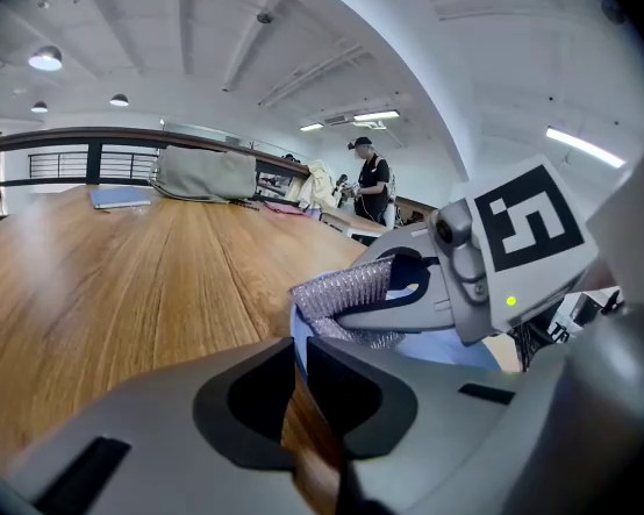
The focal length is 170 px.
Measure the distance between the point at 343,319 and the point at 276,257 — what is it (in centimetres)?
18.0

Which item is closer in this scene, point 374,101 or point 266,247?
point 266,247

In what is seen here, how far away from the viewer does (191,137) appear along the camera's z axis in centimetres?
53.3

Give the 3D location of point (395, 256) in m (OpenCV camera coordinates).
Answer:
(0.065, -0.001, 0.150)

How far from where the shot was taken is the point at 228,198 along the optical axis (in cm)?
54.9

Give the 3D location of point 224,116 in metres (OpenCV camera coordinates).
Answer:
(-2.761, -4.148, 3.781)

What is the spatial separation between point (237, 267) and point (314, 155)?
245.58 inches

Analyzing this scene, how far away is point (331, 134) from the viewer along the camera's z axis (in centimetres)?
504.2

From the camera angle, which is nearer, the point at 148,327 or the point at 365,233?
the point at 148,327

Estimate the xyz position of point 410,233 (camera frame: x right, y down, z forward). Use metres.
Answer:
(0.082, -0.022, 0.152)

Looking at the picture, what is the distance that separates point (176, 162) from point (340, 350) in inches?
25.87

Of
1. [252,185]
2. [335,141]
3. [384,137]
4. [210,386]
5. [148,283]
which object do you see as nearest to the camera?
[210,386]

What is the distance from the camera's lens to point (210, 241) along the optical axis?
0.871 feet

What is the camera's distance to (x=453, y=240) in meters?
0.108

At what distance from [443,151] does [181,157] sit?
15.907 feet

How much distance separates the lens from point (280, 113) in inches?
176.68

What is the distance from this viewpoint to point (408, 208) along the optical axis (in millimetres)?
3922

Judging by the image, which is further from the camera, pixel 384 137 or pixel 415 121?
pixel 384 137

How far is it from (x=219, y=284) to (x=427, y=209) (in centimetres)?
448.2

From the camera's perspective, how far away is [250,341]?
0.132 meters

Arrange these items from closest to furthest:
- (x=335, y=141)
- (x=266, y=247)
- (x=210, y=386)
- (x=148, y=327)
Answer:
1. (x=210, y=386)
2. (x=148, y=327)
3. (x=266, y=247)
4. (x=335, y=141)

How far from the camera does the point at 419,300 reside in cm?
12.6

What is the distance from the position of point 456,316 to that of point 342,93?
16.421ft
